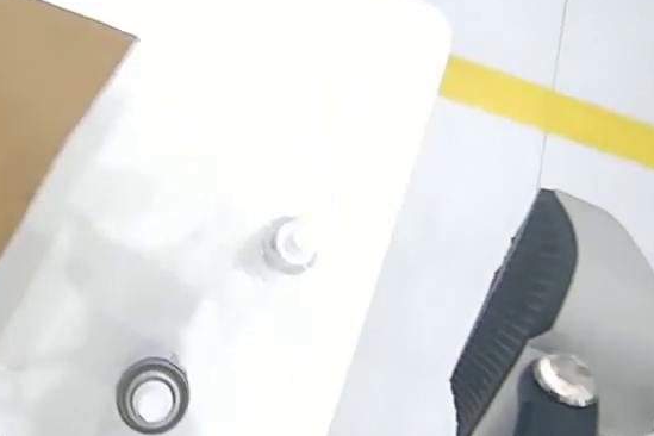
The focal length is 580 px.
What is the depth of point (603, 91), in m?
1.235
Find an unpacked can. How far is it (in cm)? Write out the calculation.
Pixel: (154, 392)
Endpoints: (152, 357), (152, 434)
Size in pixels = 434 − 357 = 77 px
Actual size ≈ 5.2 cm
Depth = focal length × actual size / size in pixels = 580 × 5.2 / 77 = 39.2 cm
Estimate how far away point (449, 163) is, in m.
1.096
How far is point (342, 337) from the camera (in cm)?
45.4
